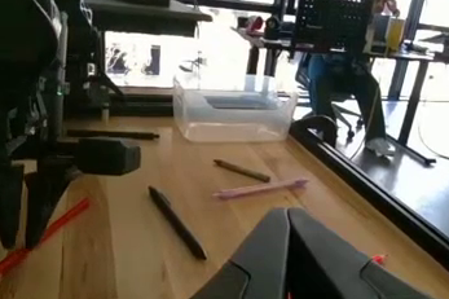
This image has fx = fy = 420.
Which way — left or right — should the gripper slide to avoid the pink pencil @ (227, 193)? Answer: right
The pink pencil @ (227, 193) is the target. Which way does the black pen @ (158, 197) have to move in the image to reach it, right or left? Answer: right
